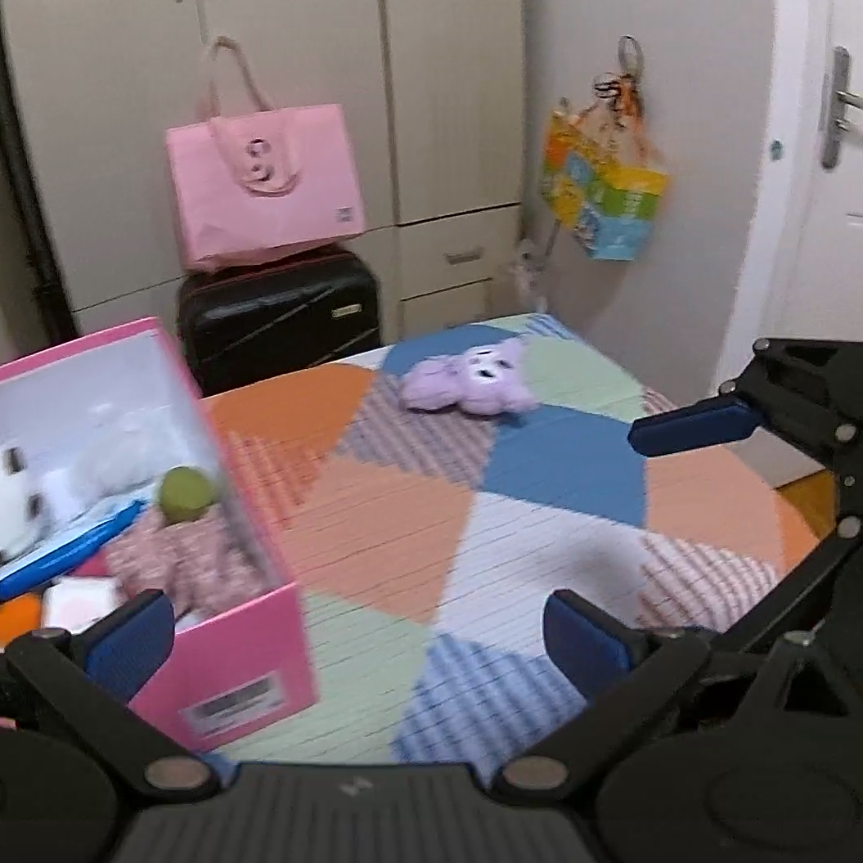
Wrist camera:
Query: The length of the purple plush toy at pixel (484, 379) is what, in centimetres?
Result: I'd guess 9.8 cm.
